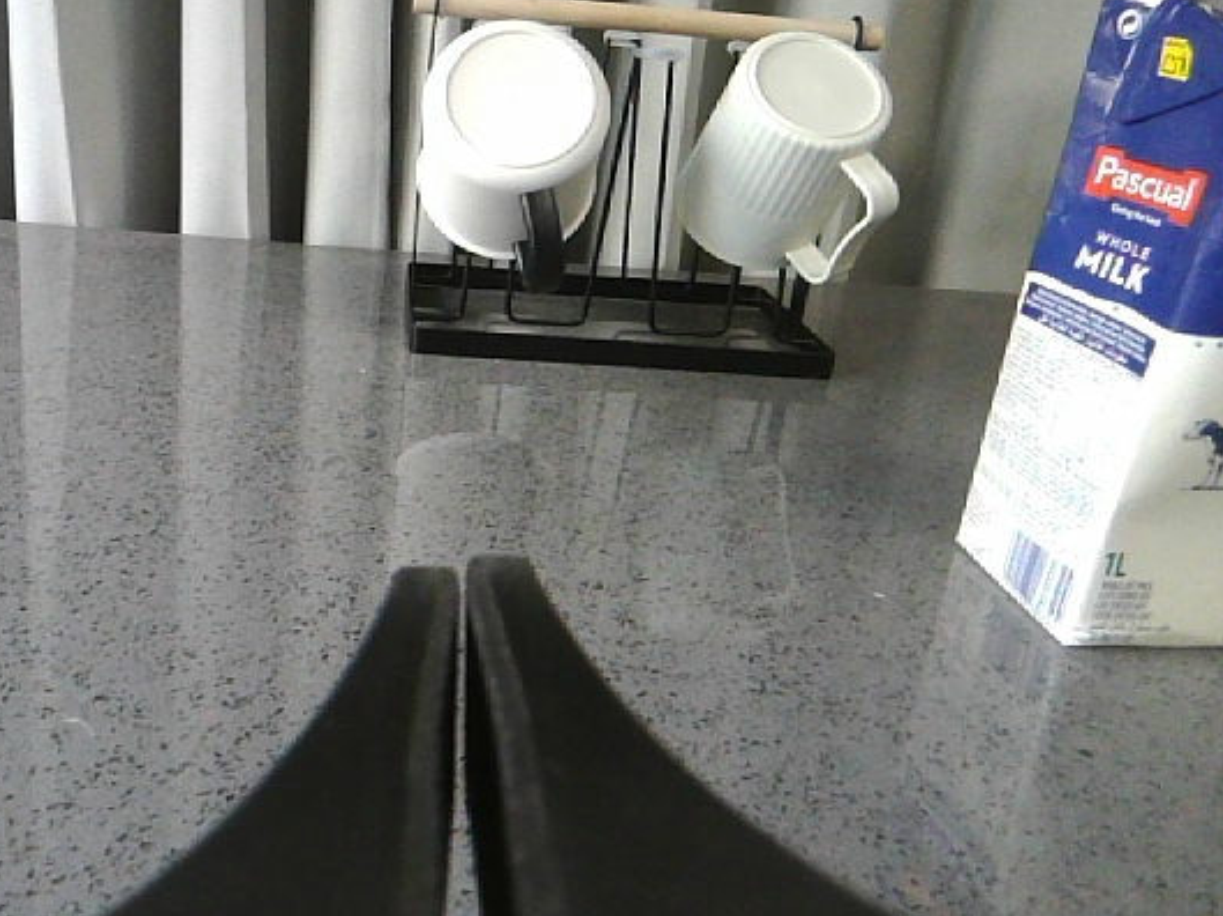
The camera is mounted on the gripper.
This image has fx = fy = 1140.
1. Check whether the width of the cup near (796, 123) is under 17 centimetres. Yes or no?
Yes.
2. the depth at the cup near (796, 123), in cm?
52.6 centimetres.
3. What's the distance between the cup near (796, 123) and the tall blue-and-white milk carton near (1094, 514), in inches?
9.4 inches.
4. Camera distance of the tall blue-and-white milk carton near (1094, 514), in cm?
35.1 centimetres.
